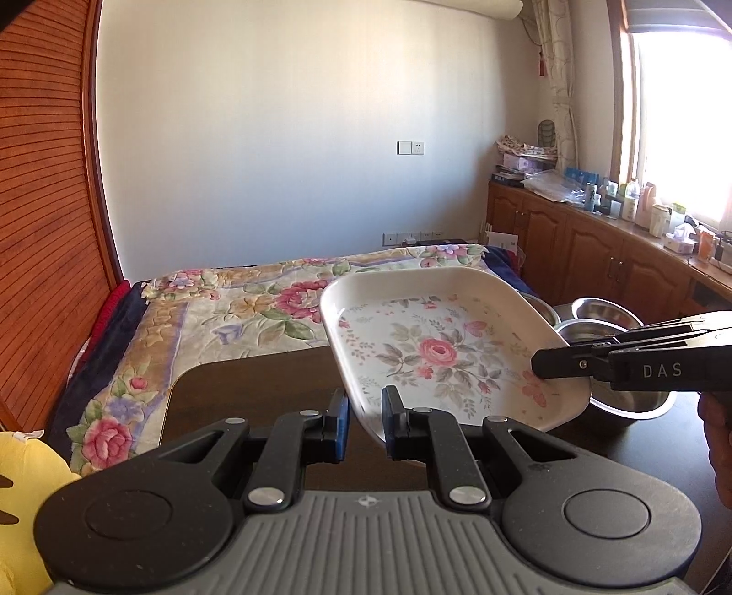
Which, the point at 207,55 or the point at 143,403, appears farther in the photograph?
the point at 207,55

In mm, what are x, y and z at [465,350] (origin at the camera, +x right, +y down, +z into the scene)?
(63, 22, 219)

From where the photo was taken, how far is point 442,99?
1.796 metres

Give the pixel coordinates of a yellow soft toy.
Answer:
(28, 485)

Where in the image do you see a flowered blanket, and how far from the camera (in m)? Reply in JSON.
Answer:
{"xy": [229, 311], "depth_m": 1.036}

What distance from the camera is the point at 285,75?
1.530 m

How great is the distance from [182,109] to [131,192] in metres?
0.586

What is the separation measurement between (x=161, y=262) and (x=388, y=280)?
2.113 metres

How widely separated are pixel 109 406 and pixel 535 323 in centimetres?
78.5

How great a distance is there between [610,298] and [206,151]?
2.270 m

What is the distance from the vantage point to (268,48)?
1.416 m

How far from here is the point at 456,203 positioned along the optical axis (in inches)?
85.48

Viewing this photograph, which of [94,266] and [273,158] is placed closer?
[94,266]

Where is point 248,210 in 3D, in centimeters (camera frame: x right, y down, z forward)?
(-72.7, -63.6, 186.8)

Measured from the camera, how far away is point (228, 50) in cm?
135.5

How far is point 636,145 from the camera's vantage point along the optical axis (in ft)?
4.248

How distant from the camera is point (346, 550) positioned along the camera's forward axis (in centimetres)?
4.7

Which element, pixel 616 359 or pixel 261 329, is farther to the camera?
pixel 261 329

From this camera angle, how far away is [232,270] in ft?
4.320
